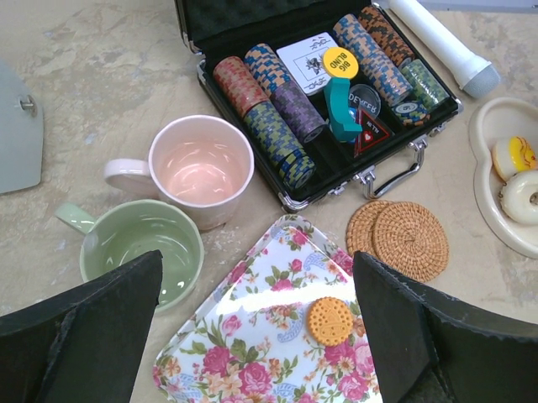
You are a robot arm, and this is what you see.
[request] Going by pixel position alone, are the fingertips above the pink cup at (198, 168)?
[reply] No.
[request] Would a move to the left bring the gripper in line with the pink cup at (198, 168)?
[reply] Yes
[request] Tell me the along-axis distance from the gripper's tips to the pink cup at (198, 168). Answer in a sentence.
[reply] Depth-wise, along the approach, the pink cup at (198, 168) lies in front of the fingers by 187 mm.
